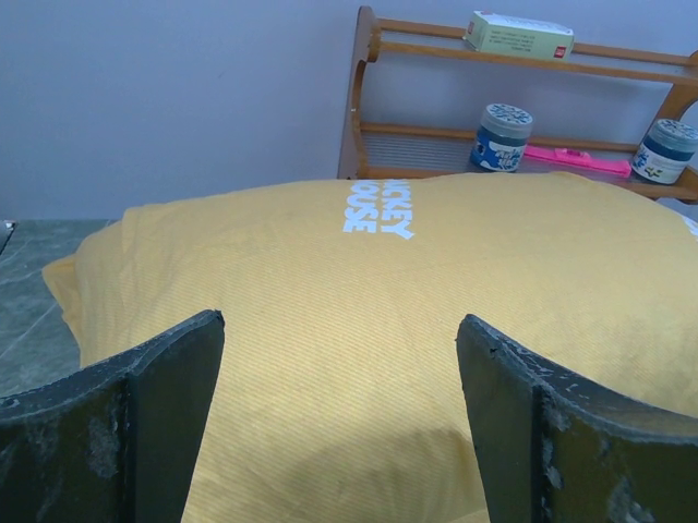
**Question:** What's the depth to the spot at (313, 22)?
**Answer:** 56.8cm

**Question:** Looking at this photo, what's the depth of the spot at (494, 450)?
**Answer:** 10.7cm

**Question:** Need to know if the spot at (431, 450) is further from the camera than the spot at (110, 124).
**Answer:** no

**Question:** Which is the closer of the two, the spot at (227, 219) or the spot at (682, 133)?
**Answer:** the spot at (227, 219)

**Question:** Let me know the depth of the spot at (159, 493).
**Answer:** 10.2cm

